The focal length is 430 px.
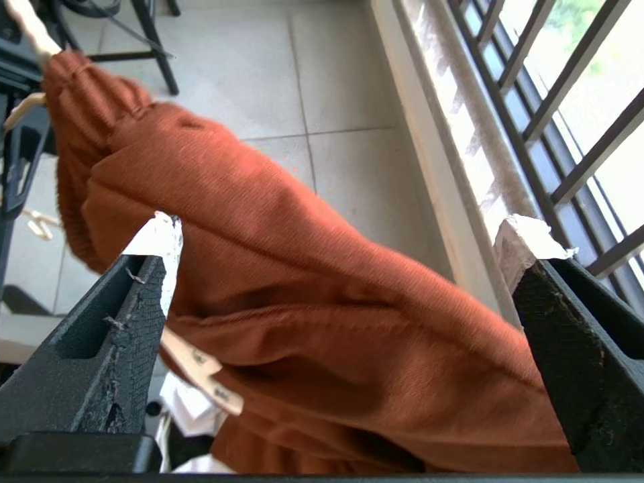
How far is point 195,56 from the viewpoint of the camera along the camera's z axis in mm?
1361

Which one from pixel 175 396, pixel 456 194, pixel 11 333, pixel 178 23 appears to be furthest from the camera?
pixel 178 23

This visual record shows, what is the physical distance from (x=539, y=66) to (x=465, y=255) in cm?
35.5

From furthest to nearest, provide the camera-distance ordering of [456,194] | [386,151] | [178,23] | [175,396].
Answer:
1. [178,23]
2. [386,151]
3. [456,194]
4. [175,396]

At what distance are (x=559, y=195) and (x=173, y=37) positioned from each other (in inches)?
50.10

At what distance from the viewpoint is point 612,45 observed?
1.945ft

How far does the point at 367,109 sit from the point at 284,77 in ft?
0.900

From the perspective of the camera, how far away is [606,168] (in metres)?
0.643

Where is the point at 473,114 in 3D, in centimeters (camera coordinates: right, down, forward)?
(29.0, -24.3, 84.7)

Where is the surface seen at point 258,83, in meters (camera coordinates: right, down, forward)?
(-0.187, -0.466, 1.291)

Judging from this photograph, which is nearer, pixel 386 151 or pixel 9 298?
pixel 9 298

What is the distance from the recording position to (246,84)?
1.290m

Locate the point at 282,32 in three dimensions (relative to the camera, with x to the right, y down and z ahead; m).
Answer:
(-0.127, -0.664, 1.390)

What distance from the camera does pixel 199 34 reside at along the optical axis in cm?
141.1

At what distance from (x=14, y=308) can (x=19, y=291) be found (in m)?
0.035

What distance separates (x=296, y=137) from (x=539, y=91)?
601 mm

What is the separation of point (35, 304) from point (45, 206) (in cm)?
47.9

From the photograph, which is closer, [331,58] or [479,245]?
[479,245]

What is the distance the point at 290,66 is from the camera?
1.316 meters

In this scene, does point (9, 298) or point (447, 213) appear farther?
point (447, 213)

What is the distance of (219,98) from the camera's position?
4.159 ft

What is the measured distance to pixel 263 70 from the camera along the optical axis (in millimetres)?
1315

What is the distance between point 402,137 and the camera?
1.169 m
